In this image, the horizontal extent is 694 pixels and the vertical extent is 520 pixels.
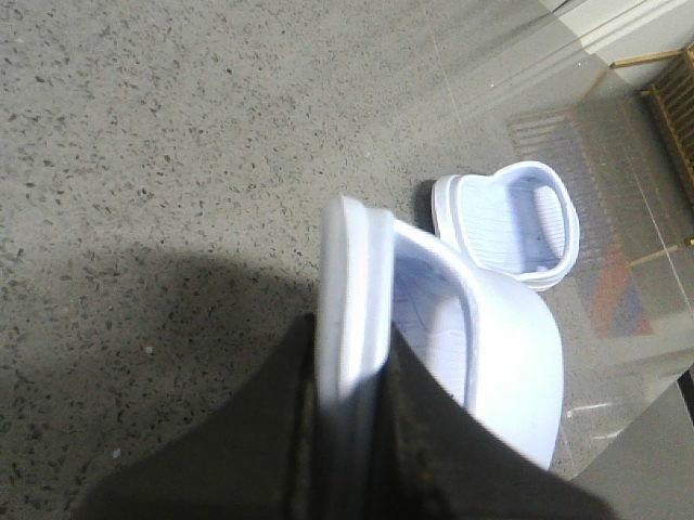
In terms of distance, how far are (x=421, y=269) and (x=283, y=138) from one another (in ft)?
0.499

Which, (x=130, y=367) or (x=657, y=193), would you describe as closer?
(x=130, y=367)

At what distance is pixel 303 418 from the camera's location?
0.082 meters

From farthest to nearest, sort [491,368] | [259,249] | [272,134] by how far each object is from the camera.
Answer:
[272,134], [259,249], [491,368]

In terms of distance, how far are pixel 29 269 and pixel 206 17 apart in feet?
0.542

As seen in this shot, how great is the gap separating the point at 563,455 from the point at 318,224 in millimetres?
270

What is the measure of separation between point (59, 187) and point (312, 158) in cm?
14.2

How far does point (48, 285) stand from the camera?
0.576ft

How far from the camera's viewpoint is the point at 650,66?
1.280m

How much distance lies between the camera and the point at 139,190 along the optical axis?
8.38 inches

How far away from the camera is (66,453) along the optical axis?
0.534ft

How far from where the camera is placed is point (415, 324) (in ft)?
0.573

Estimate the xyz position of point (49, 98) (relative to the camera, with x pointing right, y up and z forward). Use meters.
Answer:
(-0.111, 0.051, 0.199)

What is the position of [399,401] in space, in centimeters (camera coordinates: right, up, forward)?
(0.8, -2.6, 8.5)

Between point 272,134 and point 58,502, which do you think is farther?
point 272,134

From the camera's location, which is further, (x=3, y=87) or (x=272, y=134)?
(x=272, y=134)

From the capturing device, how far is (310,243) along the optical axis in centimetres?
27.5

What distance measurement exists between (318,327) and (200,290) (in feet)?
0.404

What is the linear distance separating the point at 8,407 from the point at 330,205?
0.385ft

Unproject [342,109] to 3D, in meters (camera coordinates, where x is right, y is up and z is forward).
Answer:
(-0.004, 0.081, 0.343)

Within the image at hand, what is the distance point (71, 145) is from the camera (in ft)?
0.651

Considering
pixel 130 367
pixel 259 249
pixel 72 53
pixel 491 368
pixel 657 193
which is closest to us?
pixel 491 368

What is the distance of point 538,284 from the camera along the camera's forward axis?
43.4cm
